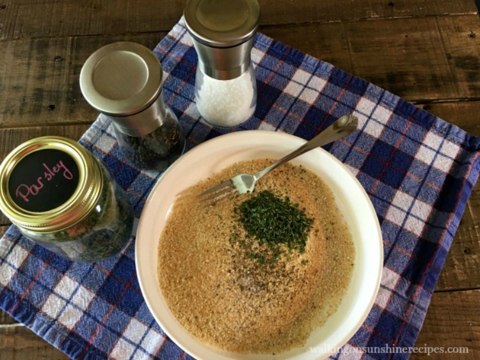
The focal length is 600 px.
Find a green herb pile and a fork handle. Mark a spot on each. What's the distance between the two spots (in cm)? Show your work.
Green herb pile: pixel (273, 225), depth ≈ 57.5 cm
Fork handle: pixel (317, 141), depth ≈ 56.2 cm
Gap across the image ≈ 8.9 cm
Depth gap = 57.5 - 56.2 = 1.3 cm
Straight-line distance = √(gap across the image² + depth gap²) = √(8.9² + 1.3²) = 9.0 cm
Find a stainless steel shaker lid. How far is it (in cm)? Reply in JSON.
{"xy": [121, 78], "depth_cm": 50.2}
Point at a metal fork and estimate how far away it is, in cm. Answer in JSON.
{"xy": [252, 180], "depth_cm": 59.3}
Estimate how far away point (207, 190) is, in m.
0.599
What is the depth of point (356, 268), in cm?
58.4
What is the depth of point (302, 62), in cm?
68.2
